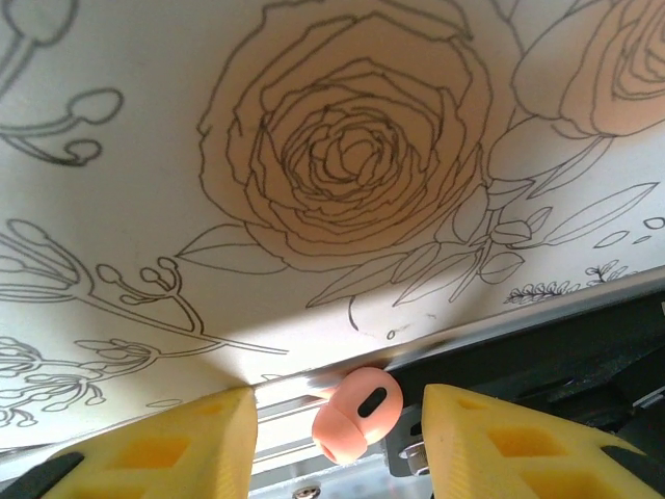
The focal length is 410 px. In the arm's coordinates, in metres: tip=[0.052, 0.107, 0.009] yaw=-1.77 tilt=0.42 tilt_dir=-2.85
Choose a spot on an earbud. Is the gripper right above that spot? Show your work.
Earbud: pixel (364, 410)
Going straight down, the gripper lands at: (340, 403)
Gap right in the picture ≈ 0.005 m
Gap up in the picture ≈ 0.003 m
Picture right, in the arm's axes = (cos(yaw), sin(yaw)) = (cos(-1.77), sin(-1.77)) = (-0.198, -0.980)
Picture up, in the arm's axes = (-sin(yaw), cos(yaw)) = (0.980, -0.198)
Move = gap right × picture right + gap up × picture up = 0.005 × (-0.198, -0.980) + 0.003 × (0.980, -0.198) = (0.002, -0.005) m
Goal = tip + move = (0.052, 0.107) + (0.002, -0.005) = (0.054, 0.102) m
Distance to move = √(0.002² + (-0.005)²) = 0.005 m
Lined up (within 0.02 m)? 0.005 < 0.02, so yes
